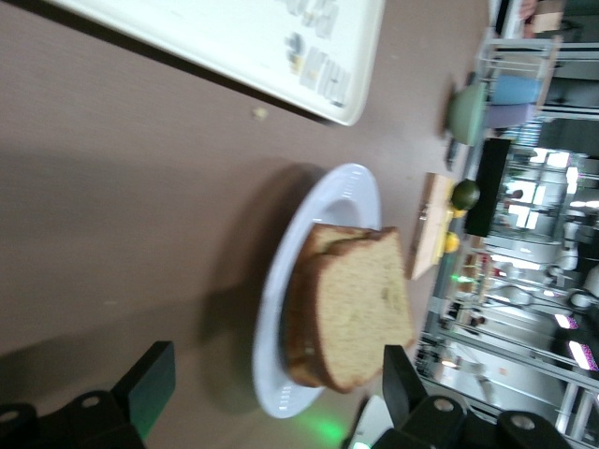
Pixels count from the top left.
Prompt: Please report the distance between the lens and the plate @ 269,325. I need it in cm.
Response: Its depth is about 23.3 centimetres.

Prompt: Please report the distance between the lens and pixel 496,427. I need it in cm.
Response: Its depth is about 10.0 centimetres.

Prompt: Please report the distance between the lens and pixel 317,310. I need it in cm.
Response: Its depth is about 24.7 centimetres.

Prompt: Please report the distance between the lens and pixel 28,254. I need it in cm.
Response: Its depth is about 13.2 centimetres.

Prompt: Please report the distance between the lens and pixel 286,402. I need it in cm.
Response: Its depth is about 28.4 centimetres.

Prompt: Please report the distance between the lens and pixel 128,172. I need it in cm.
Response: Its depth is about 15.9 centimetres.

